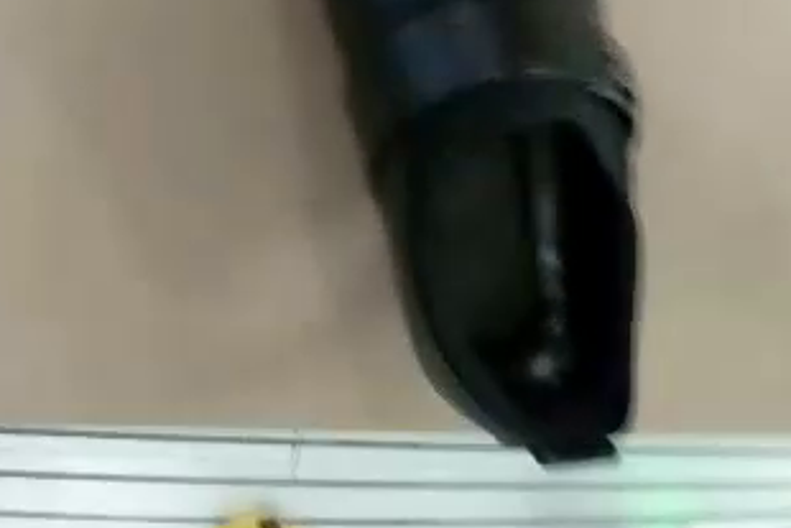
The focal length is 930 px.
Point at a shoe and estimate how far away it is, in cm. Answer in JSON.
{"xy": [480, 110], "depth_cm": 21.0}
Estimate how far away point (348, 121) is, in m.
0.296
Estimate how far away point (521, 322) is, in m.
0.265
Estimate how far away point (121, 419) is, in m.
0.331
